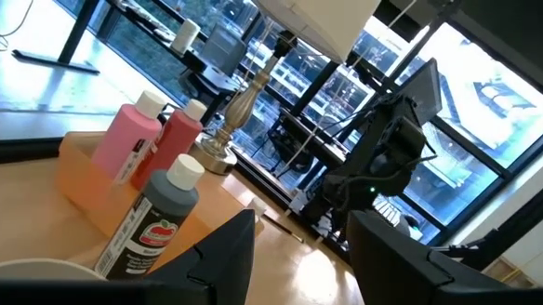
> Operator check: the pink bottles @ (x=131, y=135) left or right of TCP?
left
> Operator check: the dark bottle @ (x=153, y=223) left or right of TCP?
left
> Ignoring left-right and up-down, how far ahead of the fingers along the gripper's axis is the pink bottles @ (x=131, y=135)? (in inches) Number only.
9.2
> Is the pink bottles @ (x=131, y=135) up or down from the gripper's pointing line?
down
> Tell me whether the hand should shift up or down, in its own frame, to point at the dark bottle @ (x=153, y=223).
down
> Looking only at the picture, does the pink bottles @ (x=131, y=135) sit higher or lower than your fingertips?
Higher
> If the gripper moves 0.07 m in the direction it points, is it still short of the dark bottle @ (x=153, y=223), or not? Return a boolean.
True
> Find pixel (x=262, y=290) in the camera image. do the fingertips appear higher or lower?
Higher
